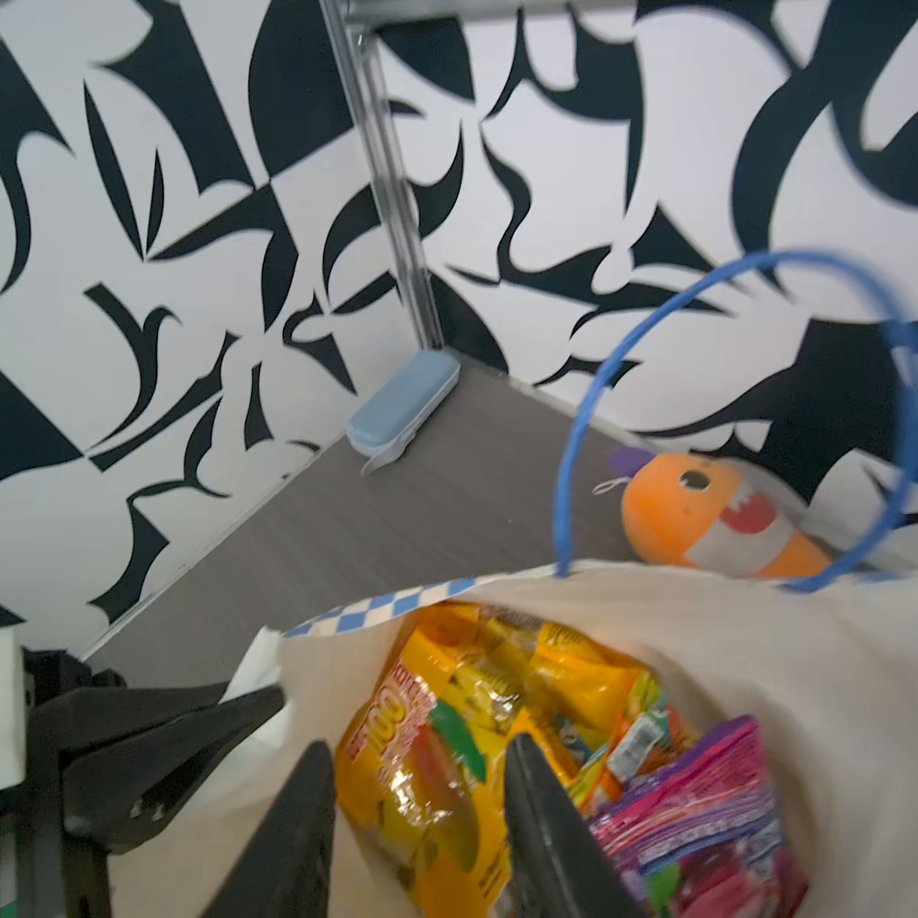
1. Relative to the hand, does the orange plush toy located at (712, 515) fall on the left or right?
Right
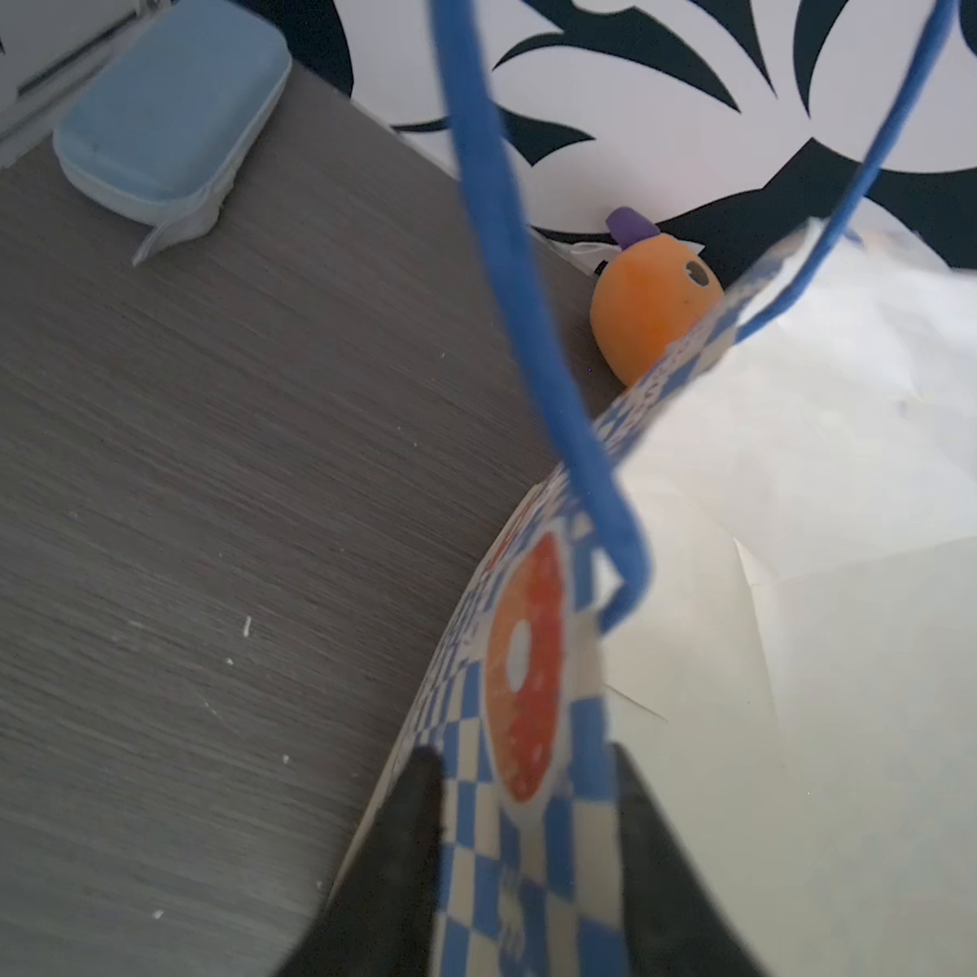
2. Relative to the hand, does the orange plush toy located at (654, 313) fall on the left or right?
Right
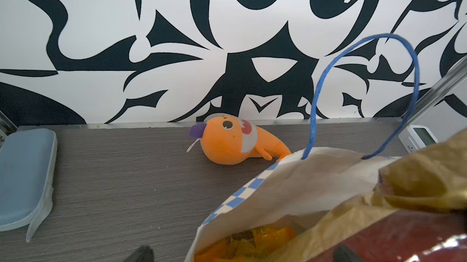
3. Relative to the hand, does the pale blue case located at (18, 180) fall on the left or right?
Left
